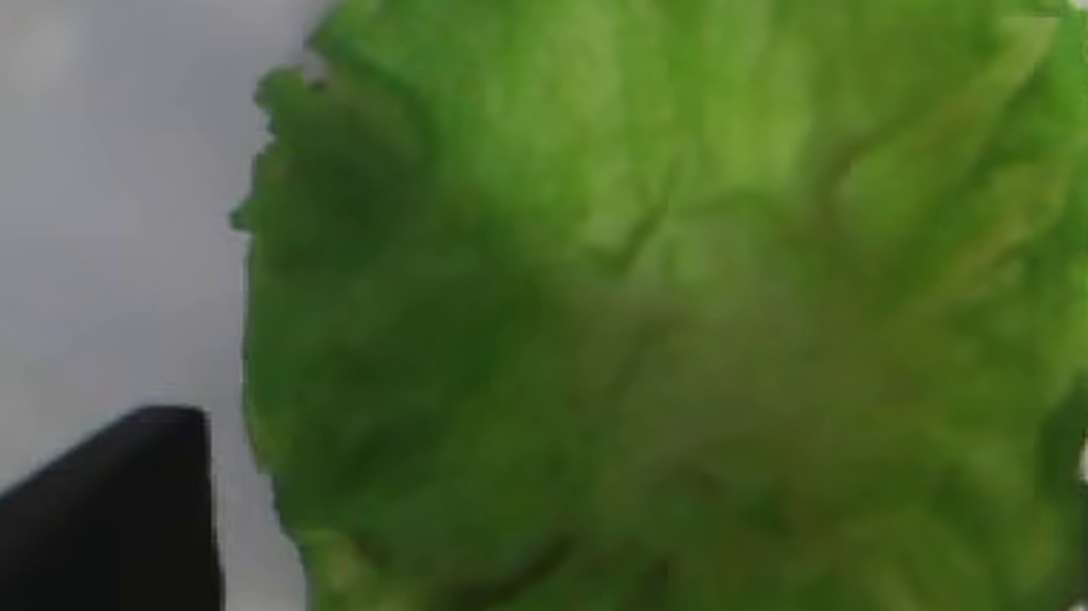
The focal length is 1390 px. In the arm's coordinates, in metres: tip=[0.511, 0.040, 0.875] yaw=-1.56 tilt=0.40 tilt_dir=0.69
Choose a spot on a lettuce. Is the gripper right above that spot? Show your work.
Lettuce: pixel (698, 324)
Where the gripper would land: (753, 400)
Offset right in the picture ≈ -0.007 m
Offset up in the picture ≈ 0.008 m
Picture right, in the arm's axes = (cos(yaw), sin(yaw)) = (cos(-1.56), sin(-1.56)) = (0.011, -1.000)
Picture up, in the arm's axes = (-sin(yaw), cos(yaw)) = (1.000, 0.011)
Move = offset right · picture right + offset up · picture up = -0.007 · (0.011, -1.000) + 0.008 · (1.000, 0.011) = (0.008, 0.007) m
Goal = tip + move = (0.511, 0.040) + (0.008, 0.007) = (0.519, 0.047) m
Distance to move = √(0.008² + 0.007²) = 0.011 m
Lined up (within 0.02 m)? 0.011 < 0.02, so yes
